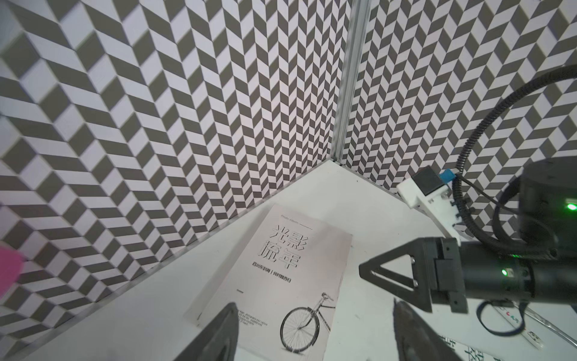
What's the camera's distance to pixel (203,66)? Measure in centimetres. 32.0 centimetres
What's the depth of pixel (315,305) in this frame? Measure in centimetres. 34.7 centimetres
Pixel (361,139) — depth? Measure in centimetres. 67.2 centimetres
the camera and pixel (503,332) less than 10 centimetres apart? no
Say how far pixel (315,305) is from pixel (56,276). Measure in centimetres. 41.0 centimetres
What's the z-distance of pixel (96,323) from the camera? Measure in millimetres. 325 millimetres
